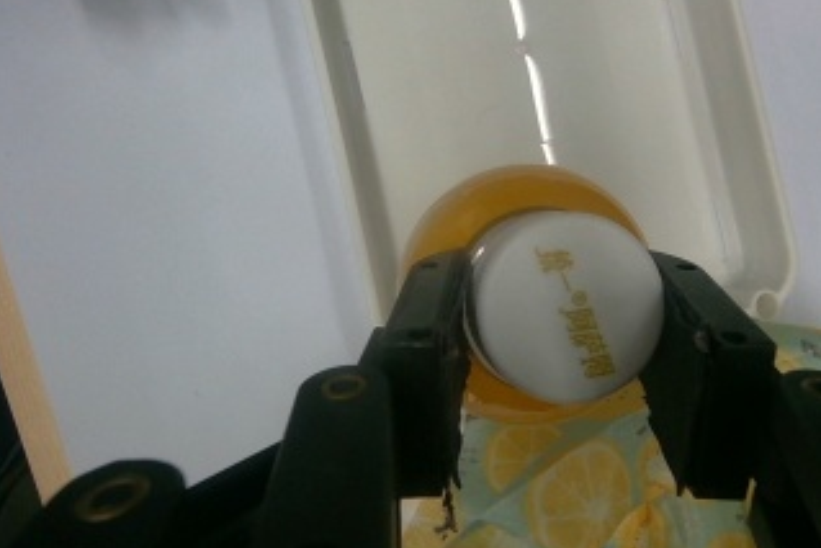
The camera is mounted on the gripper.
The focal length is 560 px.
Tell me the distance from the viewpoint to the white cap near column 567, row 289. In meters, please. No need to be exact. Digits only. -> 0.09
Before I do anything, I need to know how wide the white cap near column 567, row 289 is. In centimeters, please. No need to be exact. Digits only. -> 3
